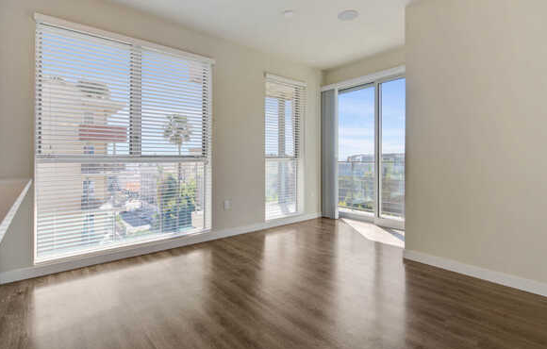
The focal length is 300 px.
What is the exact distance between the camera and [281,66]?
4.75 meters

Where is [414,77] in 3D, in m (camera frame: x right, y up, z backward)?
(1.47, 1.01, -3.11)

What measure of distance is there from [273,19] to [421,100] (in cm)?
187

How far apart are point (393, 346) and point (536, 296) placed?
1502 millimetres

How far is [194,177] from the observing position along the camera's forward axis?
3835 millimetres

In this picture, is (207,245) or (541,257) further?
(207,245)

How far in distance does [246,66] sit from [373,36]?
1.76 metres

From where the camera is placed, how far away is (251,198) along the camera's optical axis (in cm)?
438

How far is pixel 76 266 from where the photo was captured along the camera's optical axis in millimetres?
2910

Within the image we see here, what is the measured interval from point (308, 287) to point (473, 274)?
60.5 inches

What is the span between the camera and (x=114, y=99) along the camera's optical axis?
3.13 metres

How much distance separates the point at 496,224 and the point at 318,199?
3.12 m

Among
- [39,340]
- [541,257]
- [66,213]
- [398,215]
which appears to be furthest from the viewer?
[398,215]

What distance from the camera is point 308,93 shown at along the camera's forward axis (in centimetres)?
521

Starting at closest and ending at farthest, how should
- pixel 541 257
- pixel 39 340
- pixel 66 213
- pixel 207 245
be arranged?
pixel 39 340 → pixel 541 257 → pixel 66 213 → pixel 207 245

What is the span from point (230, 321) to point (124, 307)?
2.63ft

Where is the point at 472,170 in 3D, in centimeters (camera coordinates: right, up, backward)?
(181, 4, -271)

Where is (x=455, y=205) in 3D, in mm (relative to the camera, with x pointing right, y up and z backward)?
(1736, -291, -2836)

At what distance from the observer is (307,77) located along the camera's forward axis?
5178 millimetres

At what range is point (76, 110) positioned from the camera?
2.93m

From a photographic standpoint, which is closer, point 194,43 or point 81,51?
point 81,51

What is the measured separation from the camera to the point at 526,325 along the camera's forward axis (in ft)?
6.23

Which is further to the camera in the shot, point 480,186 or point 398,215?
point 398,215
